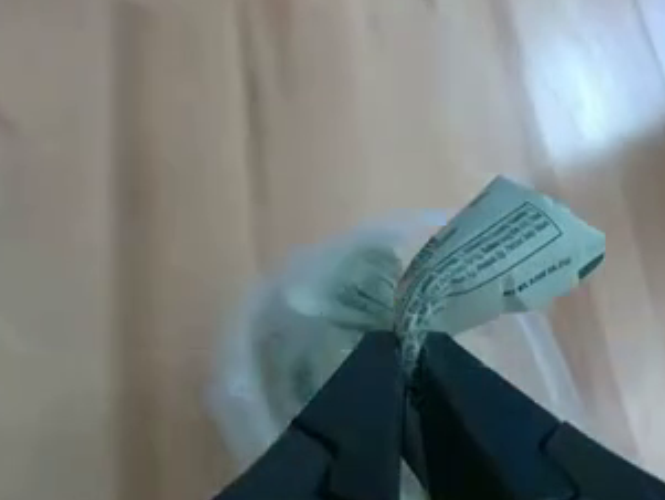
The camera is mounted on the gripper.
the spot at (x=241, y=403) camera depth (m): 0.199
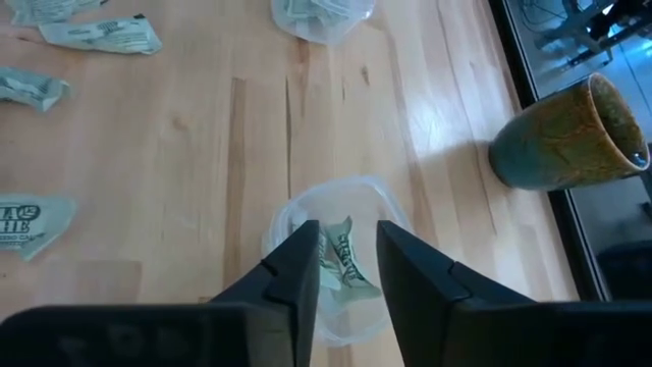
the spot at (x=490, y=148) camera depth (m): 0.375
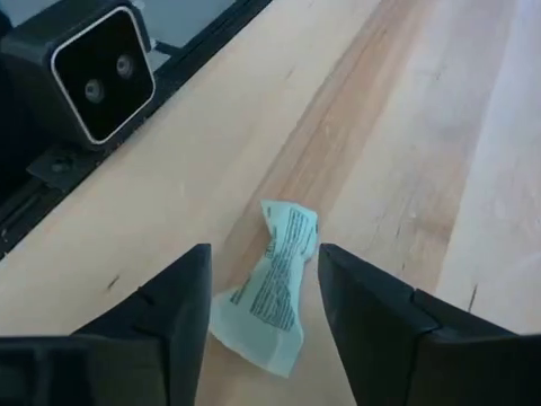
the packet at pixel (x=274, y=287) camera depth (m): 0.115
